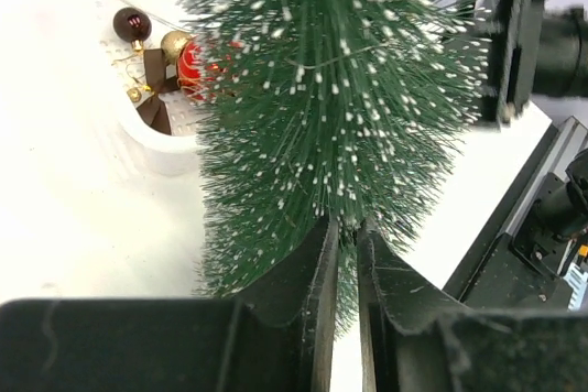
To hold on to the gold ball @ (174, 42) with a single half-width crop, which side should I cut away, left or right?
right

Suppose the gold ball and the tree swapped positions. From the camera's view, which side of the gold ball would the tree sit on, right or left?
left

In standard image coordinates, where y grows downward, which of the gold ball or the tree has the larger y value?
the tree

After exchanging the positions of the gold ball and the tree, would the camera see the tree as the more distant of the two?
yes

